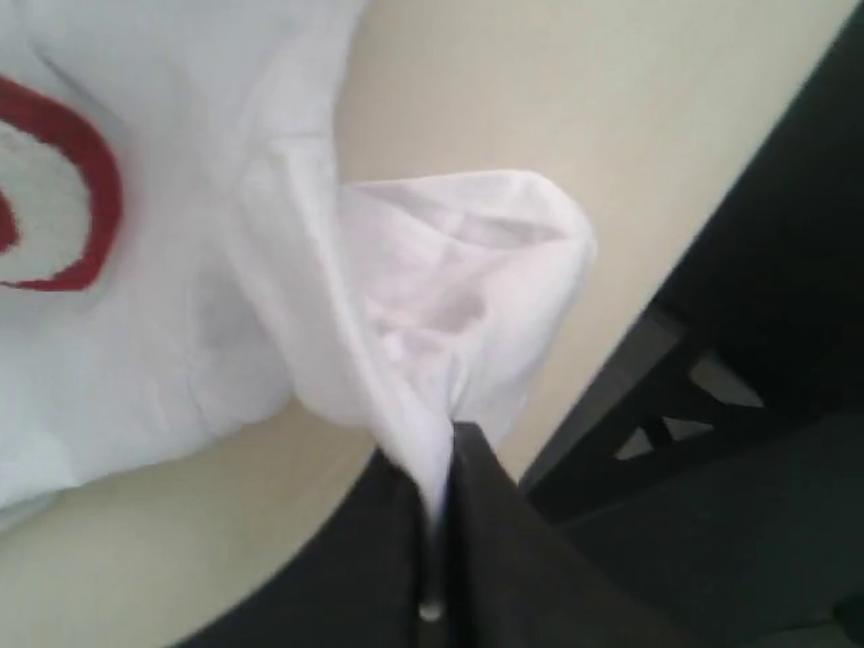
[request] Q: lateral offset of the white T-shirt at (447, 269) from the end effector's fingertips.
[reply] right 5 millimetres
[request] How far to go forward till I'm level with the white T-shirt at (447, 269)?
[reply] 123 millimetres
